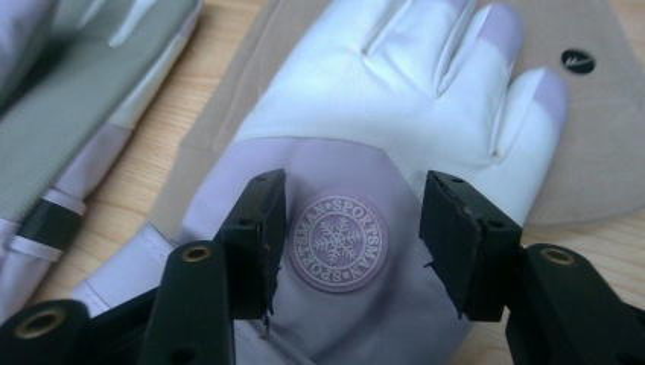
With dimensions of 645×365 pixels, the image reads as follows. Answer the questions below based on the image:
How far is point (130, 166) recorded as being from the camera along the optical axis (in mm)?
162

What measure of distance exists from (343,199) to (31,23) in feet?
0.550

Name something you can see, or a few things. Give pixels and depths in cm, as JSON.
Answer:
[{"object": "round snowflake badge", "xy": [338, 242], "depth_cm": 9.6}]

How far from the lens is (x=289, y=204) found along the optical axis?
0.090 meters

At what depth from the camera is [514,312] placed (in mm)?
65

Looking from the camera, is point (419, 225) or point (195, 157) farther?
point (195, 157)

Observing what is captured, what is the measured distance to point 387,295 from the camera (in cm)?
9.7

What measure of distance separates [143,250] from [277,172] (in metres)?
0.051

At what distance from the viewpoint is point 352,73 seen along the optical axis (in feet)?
0.372

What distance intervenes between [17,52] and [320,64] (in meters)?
0.146

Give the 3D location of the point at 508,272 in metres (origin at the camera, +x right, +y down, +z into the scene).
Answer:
(0.038, 0.019, 0.067)

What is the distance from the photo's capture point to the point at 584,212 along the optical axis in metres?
0.132

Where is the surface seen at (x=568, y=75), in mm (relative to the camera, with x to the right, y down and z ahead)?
(114, -50, 152)

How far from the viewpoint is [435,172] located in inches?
3.48

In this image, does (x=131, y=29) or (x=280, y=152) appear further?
(x=131, y=29)

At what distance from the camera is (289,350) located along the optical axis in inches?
3.69

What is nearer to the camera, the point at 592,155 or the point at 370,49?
the point at 370,49
